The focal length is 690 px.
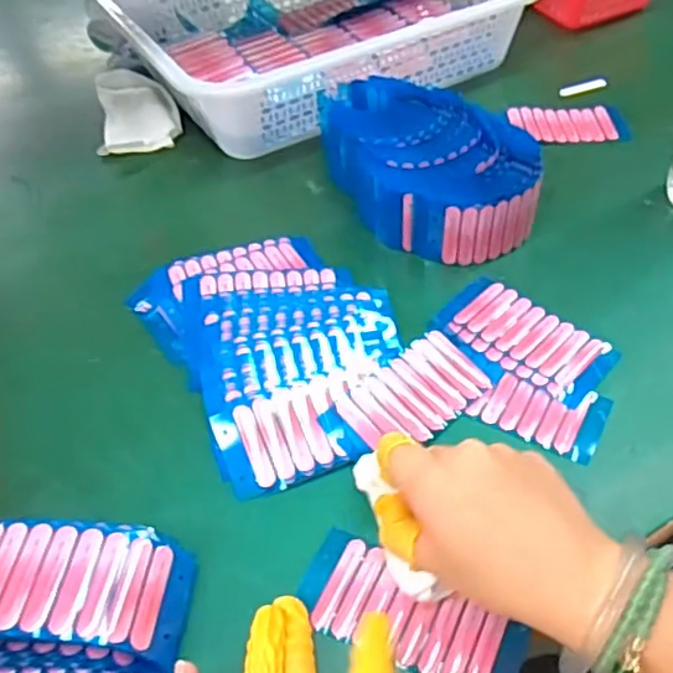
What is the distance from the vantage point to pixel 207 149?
2.113 feet

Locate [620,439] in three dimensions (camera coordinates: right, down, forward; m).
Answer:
(0.175, 0.063, 0.408)

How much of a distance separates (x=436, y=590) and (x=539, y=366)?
174 millimetres

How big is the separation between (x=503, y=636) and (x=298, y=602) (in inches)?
4.08

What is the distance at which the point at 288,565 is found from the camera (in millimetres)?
365

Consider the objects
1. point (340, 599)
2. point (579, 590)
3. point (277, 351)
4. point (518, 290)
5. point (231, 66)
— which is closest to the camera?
point (579, 590)

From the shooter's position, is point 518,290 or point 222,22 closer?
point 518,290

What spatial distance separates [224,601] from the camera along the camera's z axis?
0.352 meters

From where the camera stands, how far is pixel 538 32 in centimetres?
74.9

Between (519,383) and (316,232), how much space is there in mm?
213

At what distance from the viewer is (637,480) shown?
1.259 feet

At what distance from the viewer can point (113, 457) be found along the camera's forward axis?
422 mm

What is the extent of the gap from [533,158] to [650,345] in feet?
0.533

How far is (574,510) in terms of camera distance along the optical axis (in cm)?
30.6

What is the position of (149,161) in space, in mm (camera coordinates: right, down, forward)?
(-159, -149, 637)

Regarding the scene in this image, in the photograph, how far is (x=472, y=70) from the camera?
67.9 cm

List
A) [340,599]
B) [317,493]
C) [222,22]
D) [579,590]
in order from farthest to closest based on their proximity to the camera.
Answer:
1. [222,22]
2. [317,493]
3. [340,599]
4. [579,590]

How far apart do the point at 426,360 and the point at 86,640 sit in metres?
0.245

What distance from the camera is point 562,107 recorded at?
0.660m

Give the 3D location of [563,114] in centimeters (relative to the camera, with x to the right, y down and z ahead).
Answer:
(21.3, -20.6, 64.9)

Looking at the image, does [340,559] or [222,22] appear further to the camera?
[222,22]

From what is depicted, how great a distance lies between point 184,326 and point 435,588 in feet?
0.820

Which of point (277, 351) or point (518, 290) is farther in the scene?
point (518, 290)
